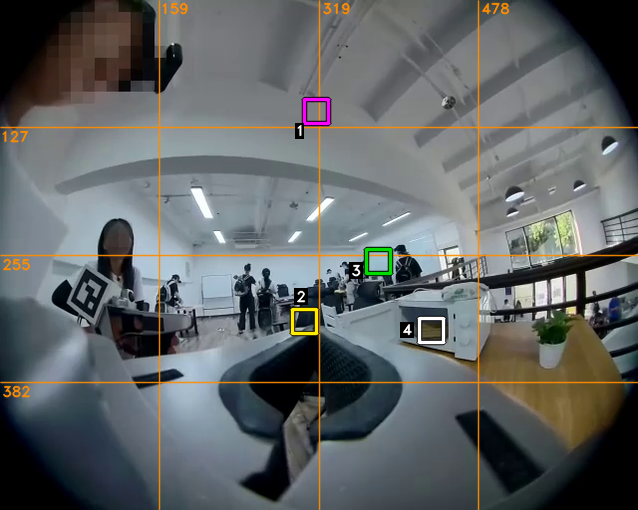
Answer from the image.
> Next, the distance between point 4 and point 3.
588 centimetres
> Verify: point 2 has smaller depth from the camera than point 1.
Nope
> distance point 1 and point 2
281 centimetres
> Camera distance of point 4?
60 centimetres
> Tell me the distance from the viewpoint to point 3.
611 centimetres
